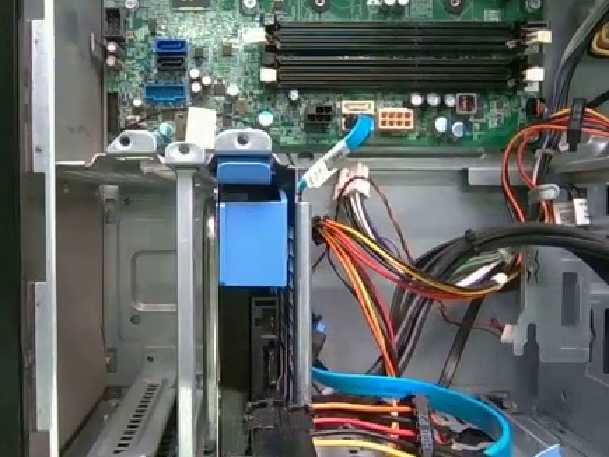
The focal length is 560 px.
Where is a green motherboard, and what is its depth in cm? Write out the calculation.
Pixel: (287, 6)
Opposite edges: (107, 14), (541, 14)
Apparent size = 541 - 107 = 434 px
Physical size ≈ 24.7 cm
Distance from the camera = focal length × physical size / apparent size = 560 × 24.7 / 434 = 31.9 cm
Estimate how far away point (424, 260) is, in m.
0.283
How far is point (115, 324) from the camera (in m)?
0.333
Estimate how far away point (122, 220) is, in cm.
33.3
